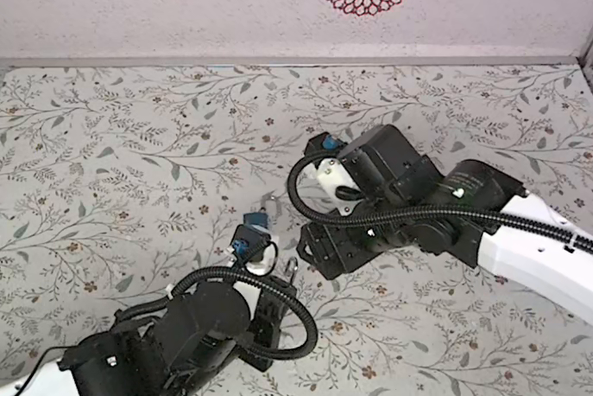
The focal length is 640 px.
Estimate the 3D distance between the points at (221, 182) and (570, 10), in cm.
72.8
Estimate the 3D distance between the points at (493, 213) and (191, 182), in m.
0.629
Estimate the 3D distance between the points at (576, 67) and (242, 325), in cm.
96.9
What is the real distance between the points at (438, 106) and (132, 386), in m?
0.799
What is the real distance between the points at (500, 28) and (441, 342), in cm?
63.0
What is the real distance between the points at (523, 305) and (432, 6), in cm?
55.7
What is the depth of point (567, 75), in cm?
122.2
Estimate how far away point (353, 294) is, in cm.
93.9
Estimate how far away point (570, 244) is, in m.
0.498
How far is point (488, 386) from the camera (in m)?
0.855
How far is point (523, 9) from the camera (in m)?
1.207
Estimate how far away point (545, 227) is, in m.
0.511
